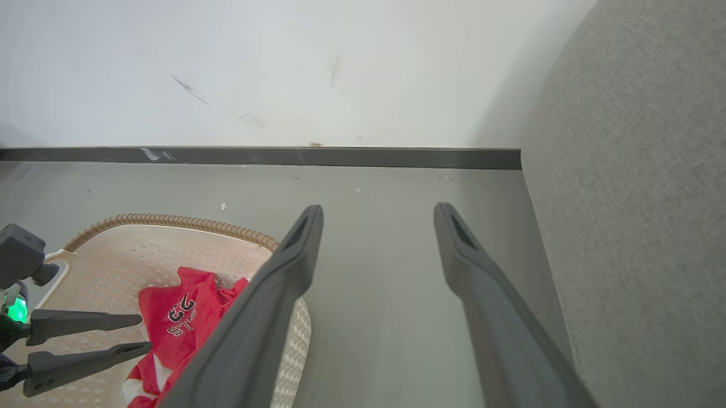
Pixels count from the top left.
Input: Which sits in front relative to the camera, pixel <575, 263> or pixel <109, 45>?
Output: Pixel <575, 263>
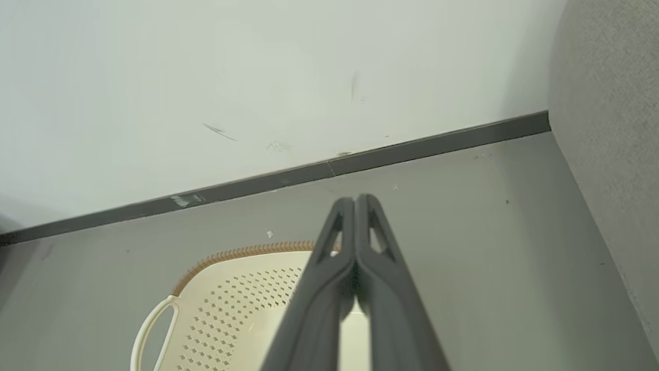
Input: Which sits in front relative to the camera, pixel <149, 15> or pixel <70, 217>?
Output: Pixel <149, 15>
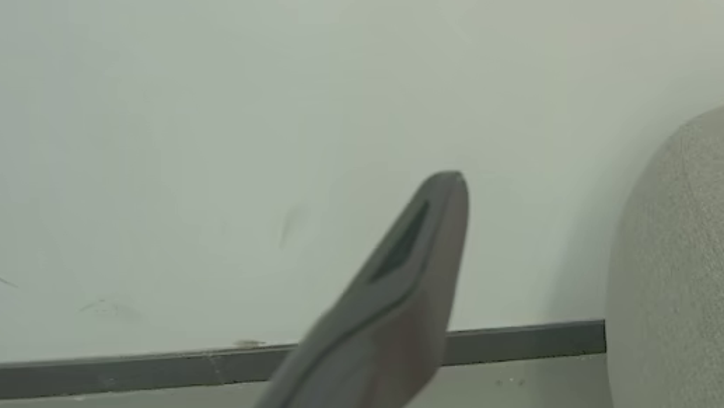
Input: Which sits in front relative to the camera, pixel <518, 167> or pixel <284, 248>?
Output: Pixel <518, 167>
